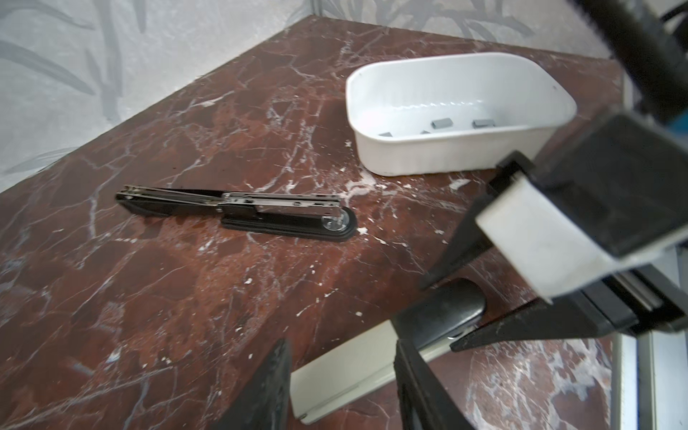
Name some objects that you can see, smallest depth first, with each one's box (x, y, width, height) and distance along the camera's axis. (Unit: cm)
black open stapler: [115, 185, 242, 57], 27.3 cm
small gray staple block: [472, 119, 24, 10], 34.7 cm
small gray staple block: [431, 118, 22, 11], 34.9 cm
white plastic container: [346, 53, 231, 123], 36.4 cm

